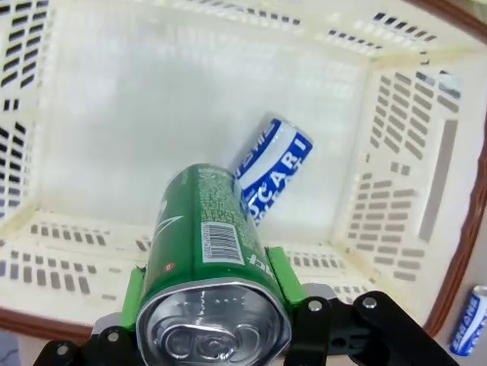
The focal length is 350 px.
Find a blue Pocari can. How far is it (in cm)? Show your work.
Position in the image: (275, 167)
Endpoints: (247, 155), (287, 183)
Span in the image = √((287 - 247)² + (183 - 155)²) = 49 px
Physical span ≈ 5.3 cm
Distance from the camera = focal length · physical span / span in the image = 350 · 5.3 / 49 = 37.9 cm
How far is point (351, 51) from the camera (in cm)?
37.4
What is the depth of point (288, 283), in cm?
11.7
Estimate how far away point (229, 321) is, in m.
0.099
